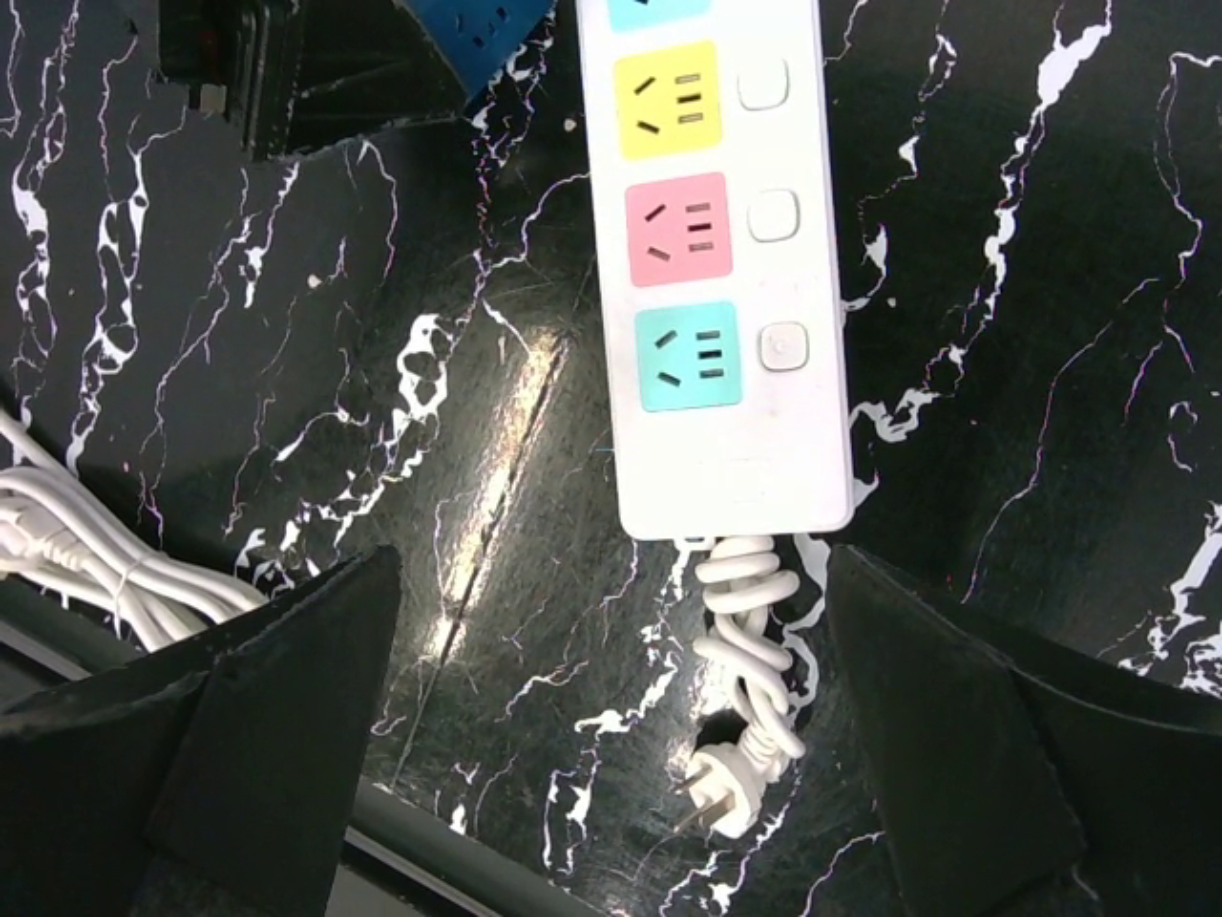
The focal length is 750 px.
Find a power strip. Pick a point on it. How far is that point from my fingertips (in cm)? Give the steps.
Where the fingertips would meet: pixel (609, 564), depth ≈ 14.9 cm
Power strip: pixel (707, 123), depth ≈ 24.1 cm
Ahead = object depth - fingertip depth = 24.1 - 14.9 = 9.2 cm
Right of the fingertips ≈ 3.0 cm
Down from the fingertips ≈ -13.0 cm
Distance = √(ahead² + right² + down²) = √(9.2² + 3.0² + (-13.0)²) = 16.2 cm
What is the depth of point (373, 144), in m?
0.30
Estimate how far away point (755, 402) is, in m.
0.24
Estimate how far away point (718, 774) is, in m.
0.27
